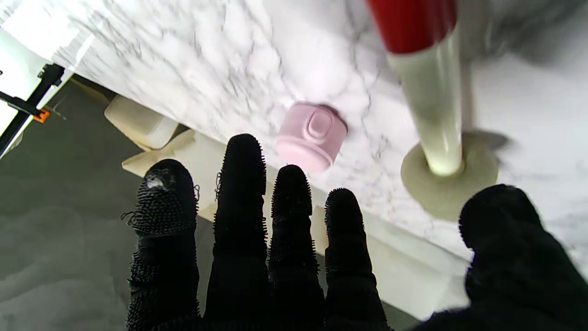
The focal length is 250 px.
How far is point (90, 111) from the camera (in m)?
0.533
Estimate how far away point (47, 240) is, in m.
0.486
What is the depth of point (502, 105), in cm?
14.4
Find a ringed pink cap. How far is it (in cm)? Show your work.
Position in the image: (313, 130)
Edge pixels: (282, 124), (339, 149)
Size in pixels = √((339 - 282)² + (149 - 124)²) = 62 px
Real size ≈ 5.9 cm
Distance = focal length × real size / size in pixels = 250 × 5.9 / 62 = 23.8 cm
